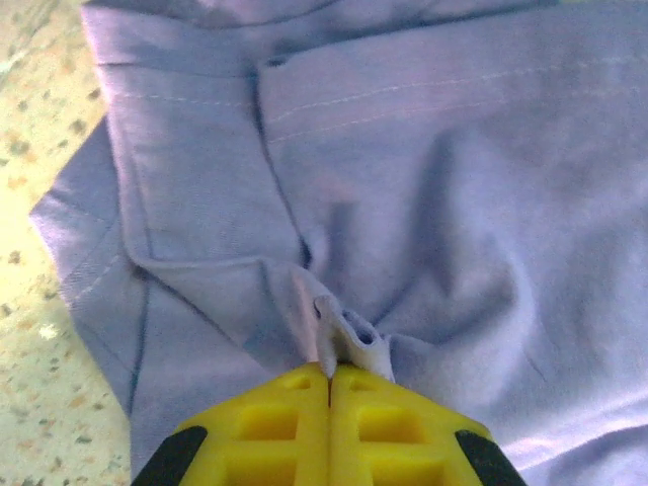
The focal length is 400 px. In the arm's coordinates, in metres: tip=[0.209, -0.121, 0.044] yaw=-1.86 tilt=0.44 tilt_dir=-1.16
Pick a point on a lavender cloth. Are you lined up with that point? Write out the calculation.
Lavender cloth: pixel (397, 187)
Going straight down, the gripper lands at: (307, 353)
Offset right in the image ≈ 0.029 m
Offset up in the image ≈ 0.045 m
Image right, in the arm's axes = (cos(yaw), sin(yaw)) = (cos(-1.86), sin(-1.86)) = (-0.285, -0.958)
Image up, in the arm's axes = (-sin(yaw), cos(yaw)) = (0.958, -0.285)
Move = offset right × image right + offset up × image up = 0.029 × (-0.285, -0.958) + 0.045 × (0.958, -0.285) = (0.035, -0.041) m
Target = tip + move = (0.209, -0.121) + (0.035, -0.041) = (0.244, -0.162) m
Length of the move = √(0.035² + (-0.041)²) = 0.054 m
Lined up (within 0.02 m)? 0.054 ≥ 0.02, so no
